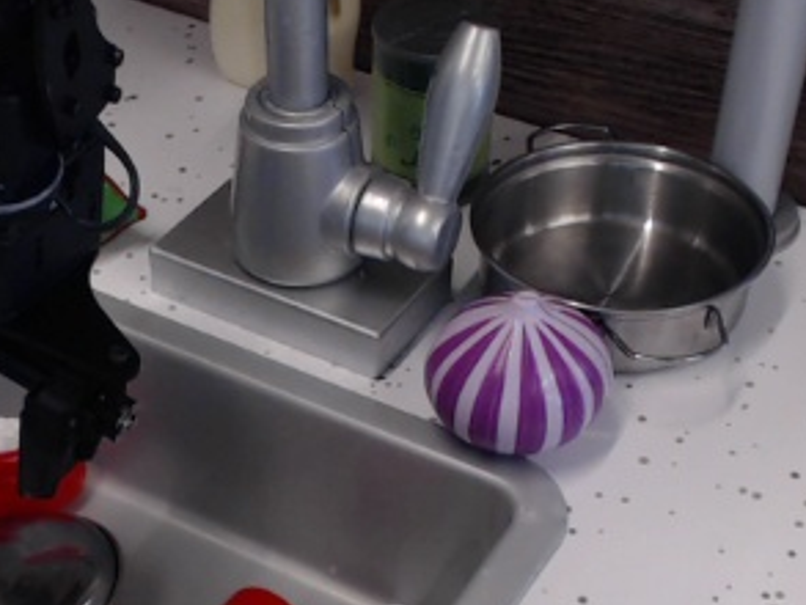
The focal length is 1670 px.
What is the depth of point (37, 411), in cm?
47.8
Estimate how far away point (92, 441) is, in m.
0.516
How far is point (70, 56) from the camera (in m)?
0.419
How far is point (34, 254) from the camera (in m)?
0.461
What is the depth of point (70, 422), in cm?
47.9
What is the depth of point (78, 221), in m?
0.474
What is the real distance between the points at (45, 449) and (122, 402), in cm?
2.9
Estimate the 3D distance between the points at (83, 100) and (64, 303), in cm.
6.6
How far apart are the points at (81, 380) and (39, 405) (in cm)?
1.4
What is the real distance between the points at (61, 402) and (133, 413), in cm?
2.2
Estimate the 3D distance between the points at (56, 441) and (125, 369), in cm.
3.5
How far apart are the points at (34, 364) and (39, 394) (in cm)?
1.4
